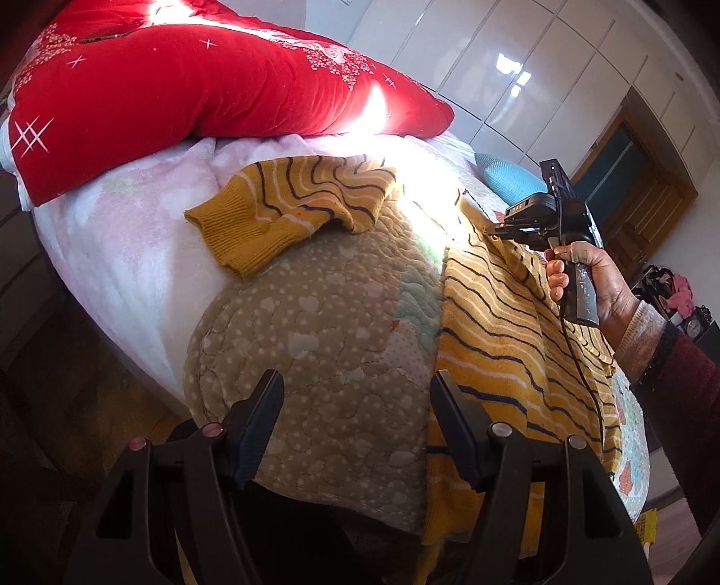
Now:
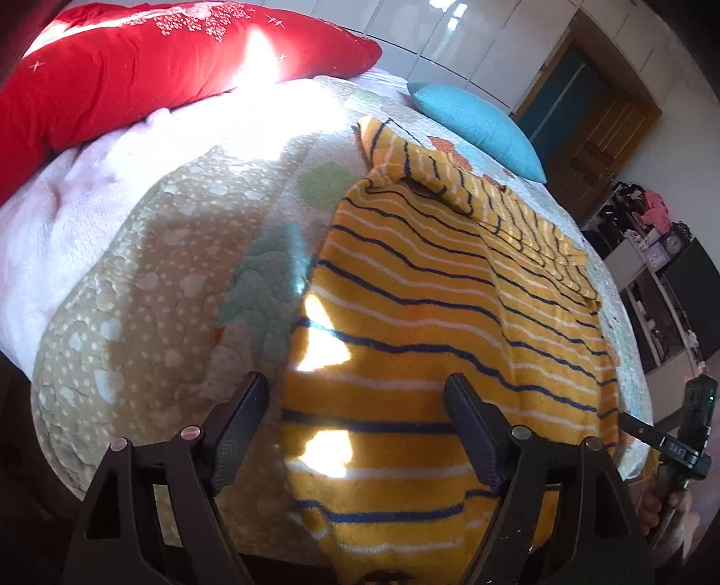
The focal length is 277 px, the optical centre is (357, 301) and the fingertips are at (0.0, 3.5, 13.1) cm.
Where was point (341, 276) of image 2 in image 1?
[459, 308]
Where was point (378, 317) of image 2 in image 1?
[480, 339]
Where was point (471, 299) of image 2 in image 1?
[530, 340]
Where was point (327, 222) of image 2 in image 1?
[440, 271]
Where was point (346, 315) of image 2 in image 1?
[465, 333]
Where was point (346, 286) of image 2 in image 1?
[462, 316]
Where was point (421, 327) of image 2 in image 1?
[504, 349]
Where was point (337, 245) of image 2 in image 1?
[454, 288]
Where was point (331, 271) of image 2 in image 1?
[454, 304]
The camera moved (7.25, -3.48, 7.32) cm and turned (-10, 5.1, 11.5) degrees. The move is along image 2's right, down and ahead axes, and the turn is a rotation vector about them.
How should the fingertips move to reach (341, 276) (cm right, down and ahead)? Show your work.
Same point in image 1: (459, 308)
Lens distortion: too large to triangulate
Depth by eye ≈ 15.7 cm
Right of the camera = (x - centre x) * depth / focal length = (341 - 357) * 15.7 / 277 = -0.9 cm
Down from the camera = (y - centre y) * depth / focal length = (276 - 301) * 15.7 / 277 = -1.4 cm
From the fingertips = (right, down, depth) - fingertips = (-0.9, -1.4, 15.7) - (0.0, 3.5, 13.1) = (-0.9, -4.9, 2.6) cm
Between the fingers? no
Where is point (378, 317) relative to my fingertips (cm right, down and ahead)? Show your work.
Same point in image 1: (480, 339)
Lens distortion: too large to triangulate
Depth by eye ≈ 14.8 cm
Right of the camera = (x - centre x) * depth / focal length = (378 - 357) * 14.8 / 277 = 1.1 cm
Down from the camera = (y - centre y) * depth / focal length = (317 - 301) * 14.8 / 277 = 0.9 cm
From the fingertips = (right, down, depth) - fingertips = (1.1, 0.9, 14.8) - (0.0, 3.5, 13.1) = (1.1, -2.6, 1.7) cm
Between the fingers? no
